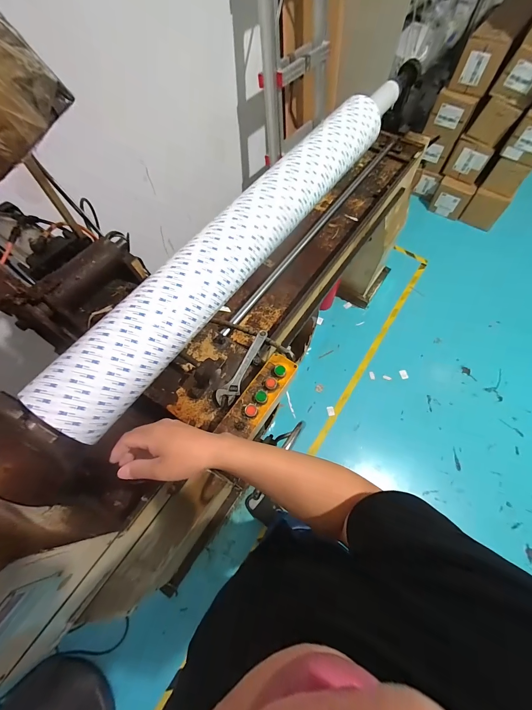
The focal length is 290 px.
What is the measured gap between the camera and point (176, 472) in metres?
0.355

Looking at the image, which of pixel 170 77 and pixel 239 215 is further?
pixel 170 77

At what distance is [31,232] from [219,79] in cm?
122.4

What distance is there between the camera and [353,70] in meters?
1.886

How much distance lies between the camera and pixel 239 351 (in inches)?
31.17

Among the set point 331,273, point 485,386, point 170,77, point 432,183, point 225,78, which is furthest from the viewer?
point 432,183

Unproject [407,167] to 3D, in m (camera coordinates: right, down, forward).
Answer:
(0.616, -0.814, 1.244)

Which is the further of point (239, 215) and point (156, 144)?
point (156, 144)

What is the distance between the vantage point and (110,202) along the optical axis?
1303 mm

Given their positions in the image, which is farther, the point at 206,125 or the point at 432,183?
the point at 432,183

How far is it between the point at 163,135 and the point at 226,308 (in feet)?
3.279

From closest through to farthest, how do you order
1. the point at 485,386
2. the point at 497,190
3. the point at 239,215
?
the point at 239,215 → the point at 485,386 → the point at 497,190

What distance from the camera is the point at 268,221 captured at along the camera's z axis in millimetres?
700

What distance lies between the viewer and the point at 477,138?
1810 millimetres

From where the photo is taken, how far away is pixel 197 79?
129.6 cm

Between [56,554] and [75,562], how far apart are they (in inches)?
3.96

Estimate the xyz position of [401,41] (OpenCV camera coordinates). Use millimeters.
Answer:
(823, -1901, 1743)

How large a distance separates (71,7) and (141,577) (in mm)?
1832

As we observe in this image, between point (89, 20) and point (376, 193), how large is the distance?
1.225m

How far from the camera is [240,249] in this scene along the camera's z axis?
25.87 inches

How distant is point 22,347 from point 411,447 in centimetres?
188.1

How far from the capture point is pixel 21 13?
0.868 meters

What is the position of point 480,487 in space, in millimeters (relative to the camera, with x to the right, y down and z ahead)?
(1026, 636, 1375)
